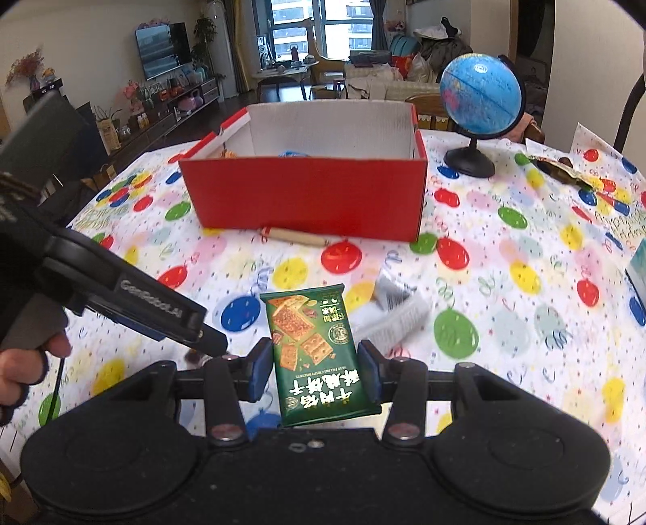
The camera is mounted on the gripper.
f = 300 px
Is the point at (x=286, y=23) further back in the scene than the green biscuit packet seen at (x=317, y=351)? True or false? true
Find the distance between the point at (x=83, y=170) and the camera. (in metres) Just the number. 1.680
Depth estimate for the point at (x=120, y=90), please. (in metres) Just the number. 2.180
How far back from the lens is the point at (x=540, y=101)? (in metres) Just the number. 2.196
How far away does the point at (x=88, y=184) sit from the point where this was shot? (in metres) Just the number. 0.614
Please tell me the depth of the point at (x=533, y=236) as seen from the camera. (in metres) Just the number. 0.319
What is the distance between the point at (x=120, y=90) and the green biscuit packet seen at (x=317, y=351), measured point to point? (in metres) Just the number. 3.494
